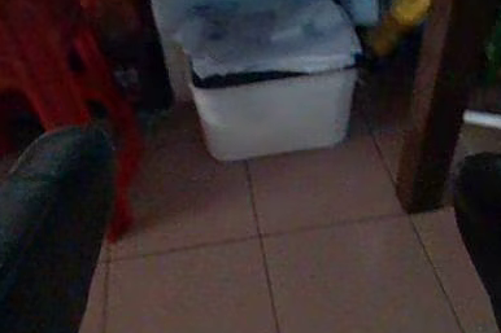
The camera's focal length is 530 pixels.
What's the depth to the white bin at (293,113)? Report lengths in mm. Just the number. 1043
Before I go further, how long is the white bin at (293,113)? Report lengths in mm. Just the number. 297
